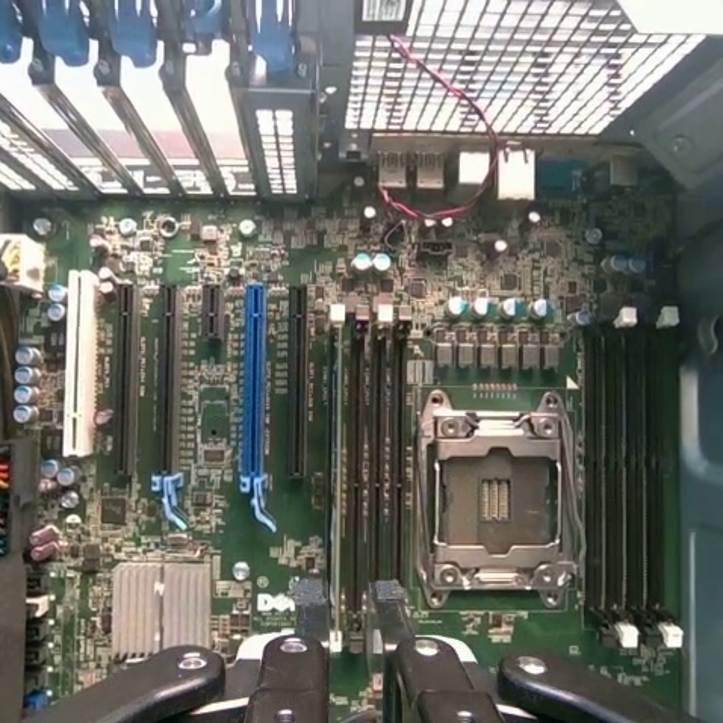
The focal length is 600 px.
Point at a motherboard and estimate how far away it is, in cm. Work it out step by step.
Position in the image: (342, 394)
Opposite edges: (43, 457), (674, 445)
Size in pixels = √((674 - 43)² + (457 - 445)²) = 631 px
Physical size ≈ 30.7 cm
Depth = focal length × physical size / size in pixels = 600 × 30.7 / 631 = 29.2 cm
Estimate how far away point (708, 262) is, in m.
0.27
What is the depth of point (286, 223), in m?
0.29
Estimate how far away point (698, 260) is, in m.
0.28
